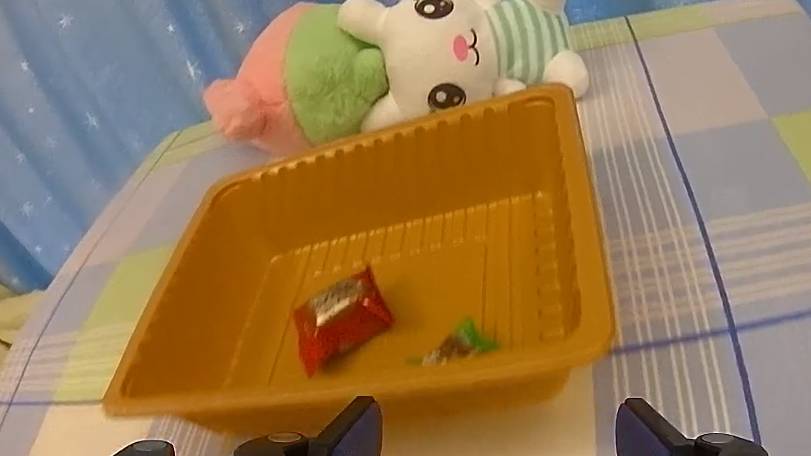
Suppose the picture is mirrored left-to-right. Is the pink-and-green plush at pixel (305,82) then to the right or left of the white bunny plush at pixel (460,46)?
A: left B: right

B

To make the pink-and-green plush at pixel (305,82) bump the white bunny plush at pixel (460,46) by a sideways shove, should the shove go rightward or leftward, as the camera sees it?
A: leftward B: rightward

B

If y grows downward from the top of the photo, does the red snack pack at pixel (341,324) have a bigger y than the pink-and-green plush at pixel (305,82)?
A: no B: yes

B

